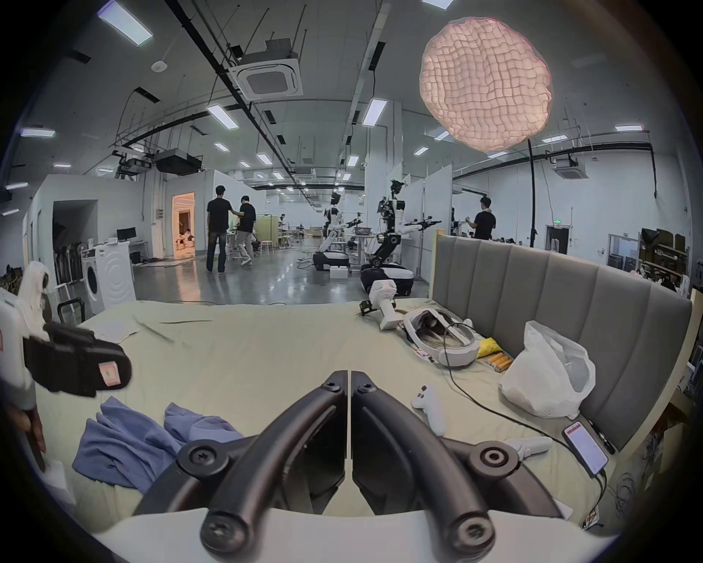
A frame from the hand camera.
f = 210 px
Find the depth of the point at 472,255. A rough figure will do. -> 0.7 m
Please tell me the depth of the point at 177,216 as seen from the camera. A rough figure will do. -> 5.3 m
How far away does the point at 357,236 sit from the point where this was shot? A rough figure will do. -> 4.0 m
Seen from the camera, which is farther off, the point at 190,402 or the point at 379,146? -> the point at 379,146
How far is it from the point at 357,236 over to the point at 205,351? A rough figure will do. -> 3.7 m
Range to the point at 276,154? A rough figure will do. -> 6.1 m
